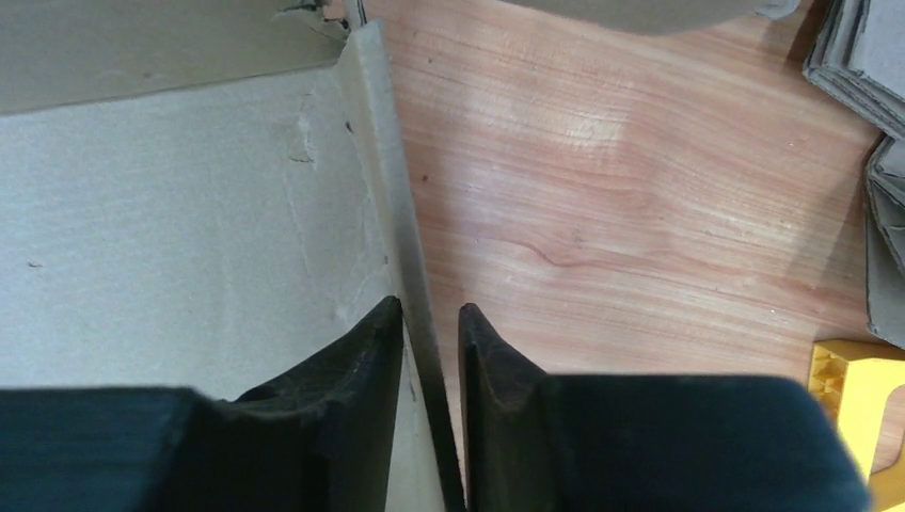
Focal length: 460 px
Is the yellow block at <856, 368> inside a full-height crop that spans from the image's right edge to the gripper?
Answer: yes
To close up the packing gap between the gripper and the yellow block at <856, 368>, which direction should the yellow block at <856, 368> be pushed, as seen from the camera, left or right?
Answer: left
